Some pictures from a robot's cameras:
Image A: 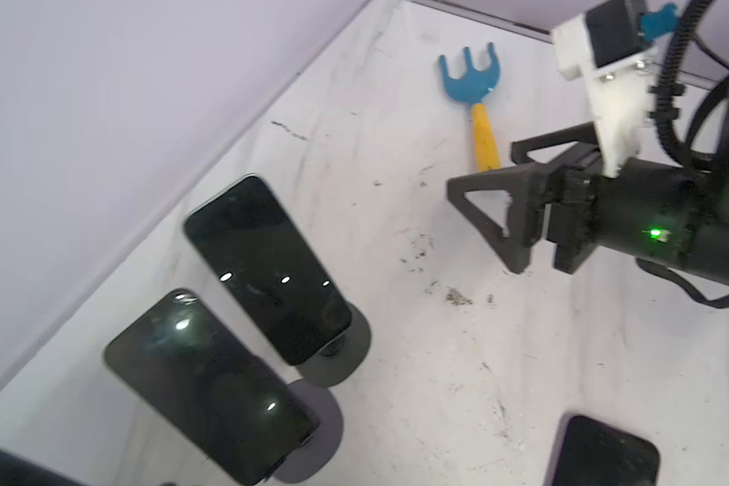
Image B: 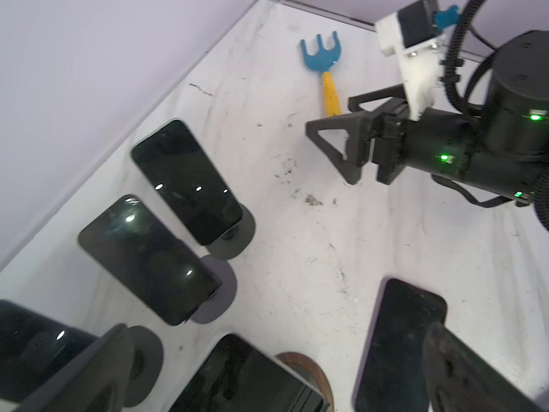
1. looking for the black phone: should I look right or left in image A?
left
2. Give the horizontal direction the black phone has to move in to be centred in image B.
right
